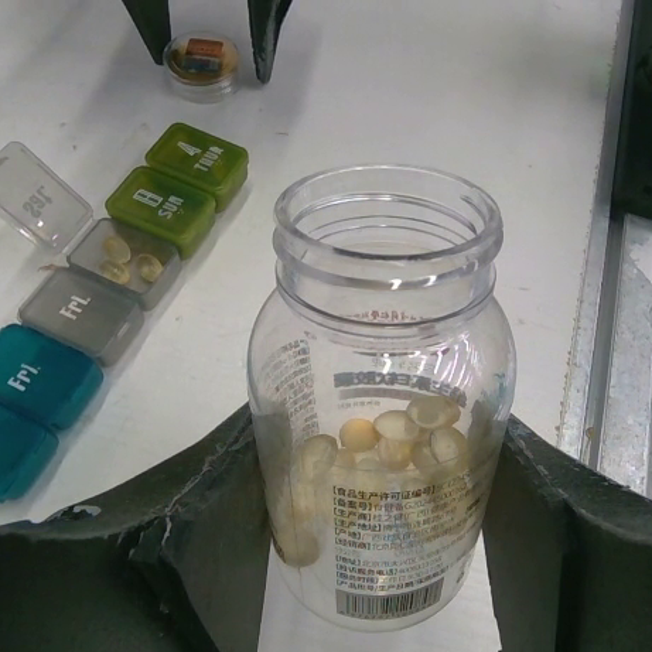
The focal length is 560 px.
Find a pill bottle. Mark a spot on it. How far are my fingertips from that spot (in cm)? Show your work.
Where the fingertips would meet: at (380, 412), depth ≈ 14.9 cm
Pill bottle: at (381, 361), depth ≈ 8.7 cm
Forward = object depth - fingertip depth = 8.7 - 14.9 = -6.2 cm
Right of the fingertips ≈ 0.0 cm
Down from the fingertips ≈ -1.5 cm
Distance = √(forward² + right² + down²) = √((-6.2)² + 0.0² + (-1.5)²) = 6.4 cm
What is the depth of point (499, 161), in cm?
29.7
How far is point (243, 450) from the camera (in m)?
0.106
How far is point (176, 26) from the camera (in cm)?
31.6
